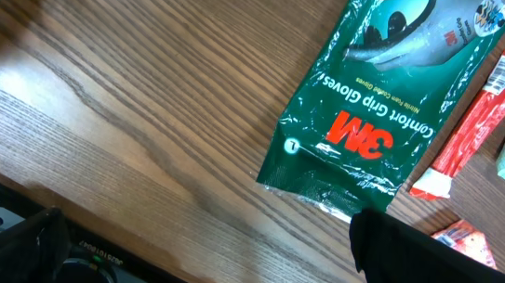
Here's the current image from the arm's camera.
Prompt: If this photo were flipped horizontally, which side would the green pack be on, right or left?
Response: left

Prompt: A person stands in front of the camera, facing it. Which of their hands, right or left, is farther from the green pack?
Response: right

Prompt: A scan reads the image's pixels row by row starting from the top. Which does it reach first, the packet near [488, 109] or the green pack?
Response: the green pack

